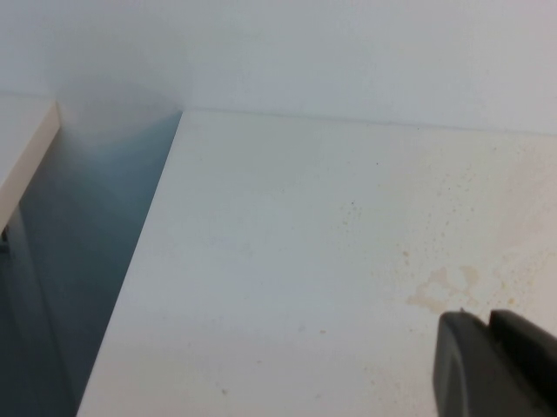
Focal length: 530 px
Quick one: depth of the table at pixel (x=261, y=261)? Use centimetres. 44.2cm
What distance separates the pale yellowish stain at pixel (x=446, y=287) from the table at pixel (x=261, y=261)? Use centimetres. 15.4cm
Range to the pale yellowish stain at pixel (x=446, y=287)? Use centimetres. 43.8cm
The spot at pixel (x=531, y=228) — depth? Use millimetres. 502mm
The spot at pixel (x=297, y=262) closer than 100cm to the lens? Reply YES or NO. YES
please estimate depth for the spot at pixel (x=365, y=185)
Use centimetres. 53.4cm
